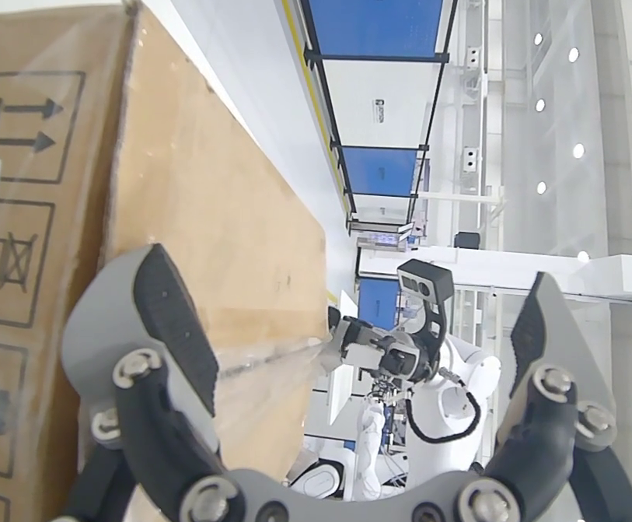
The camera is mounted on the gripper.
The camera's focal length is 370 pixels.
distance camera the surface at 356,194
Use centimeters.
522 cm.
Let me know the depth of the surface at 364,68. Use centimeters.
295 cm.
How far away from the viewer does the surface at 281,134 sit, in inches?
103 in.
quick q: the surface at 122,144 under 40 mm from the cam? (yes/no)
No.
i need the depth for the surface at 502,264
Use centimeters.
508 cm.
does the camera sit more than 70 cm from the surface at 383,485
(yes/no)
Yes.
